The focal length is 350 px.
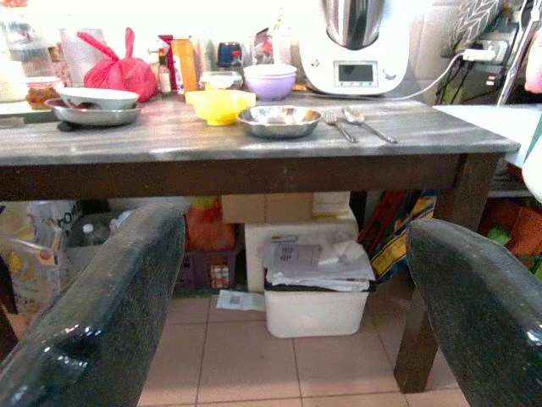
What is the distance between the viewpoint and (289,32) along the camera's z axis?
3.484 ft

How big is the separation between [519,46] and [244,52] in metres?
0.753

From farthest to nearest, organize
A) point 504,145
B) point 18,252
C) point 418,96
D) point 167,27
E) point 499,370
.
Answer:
point 418,96 → point 167,27 → point 18,252 → point 504,145 → point 499,370

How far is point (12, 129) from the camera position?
669mm

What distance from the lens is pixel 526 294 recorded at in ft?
0.204

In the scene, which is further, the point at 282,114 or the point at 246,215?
the point at 246,215

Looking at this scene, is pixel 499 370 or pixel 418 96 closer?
pixel 499 370

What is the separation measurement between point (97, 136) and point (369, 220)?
41.42 inches

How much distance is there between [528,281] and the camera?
0.215 ft

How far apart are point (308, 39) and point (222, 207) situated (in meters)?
0.558

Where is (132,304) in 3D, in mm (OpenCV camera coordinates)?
(-27, 19, 65)

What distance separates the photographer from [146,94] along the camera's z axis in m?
0.887

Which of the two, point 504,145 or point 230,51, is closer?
point 504,145

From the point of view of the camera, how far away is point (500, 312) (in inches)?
2.48

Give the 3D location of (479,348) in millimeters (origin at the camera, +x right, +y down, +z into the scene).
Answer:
(42, 29, 69)

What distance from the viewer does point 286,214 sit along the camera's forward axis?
1.147 meters

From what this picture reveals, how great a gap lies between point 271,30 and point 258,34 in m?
0.042

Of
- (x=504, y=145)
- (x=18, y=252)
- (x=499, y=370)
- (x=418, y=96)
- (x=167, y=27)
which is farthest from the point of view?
(x=418, y=96)

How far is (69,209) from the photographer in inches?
46.68

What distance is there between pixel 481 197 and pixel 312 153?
0.347 metres

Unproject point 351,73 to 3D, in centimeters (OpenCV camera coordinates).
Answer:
(20.5, -34.5, 91.2)

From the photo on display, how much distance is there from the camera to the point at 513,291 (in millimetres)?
63

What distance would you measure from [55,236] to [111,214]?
195 millimetres
